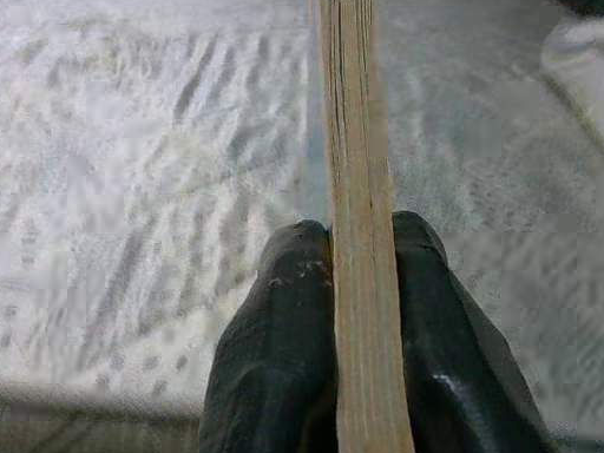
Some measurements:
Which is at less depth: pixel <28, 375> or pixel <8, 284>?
pixel <28, 375>
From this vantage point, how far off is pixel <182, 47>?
0.619 m
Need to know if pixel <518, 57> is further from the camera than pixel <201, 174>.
yes
